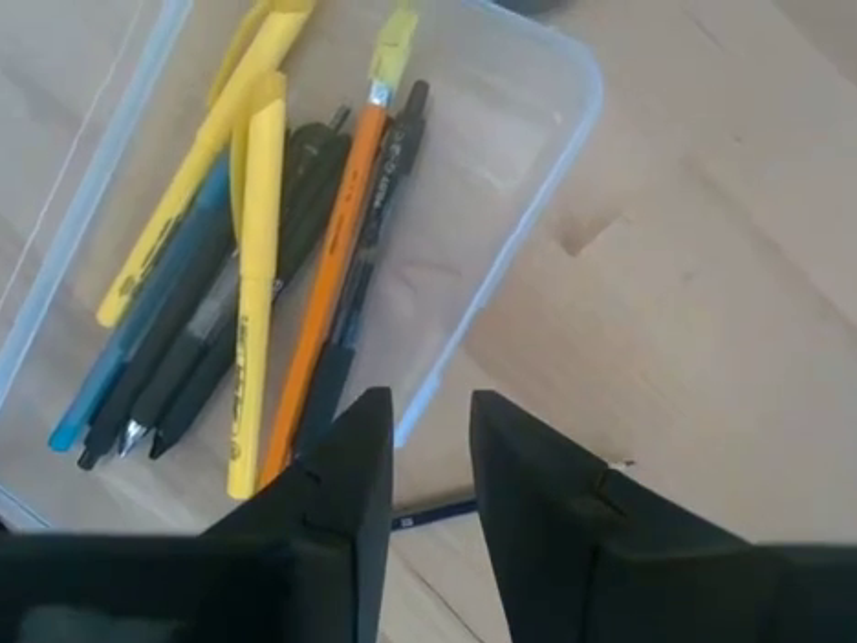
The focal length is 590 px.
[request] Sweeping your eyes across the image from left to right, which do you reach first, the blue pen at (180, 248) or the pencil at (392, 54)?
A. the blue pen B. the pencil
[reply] A. the blue pen
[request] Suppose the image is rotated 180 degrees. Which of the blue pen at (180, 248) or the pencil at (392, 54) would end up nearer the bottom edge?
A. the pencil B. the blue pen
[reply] A. the pencil
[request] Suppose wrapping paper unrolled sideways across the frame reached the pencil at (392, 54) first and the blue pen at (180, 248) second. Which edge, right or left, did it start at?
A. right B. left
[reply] A. right
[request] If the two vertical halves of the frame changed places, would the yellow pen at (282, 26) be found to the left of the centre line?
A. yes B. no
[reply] B. no
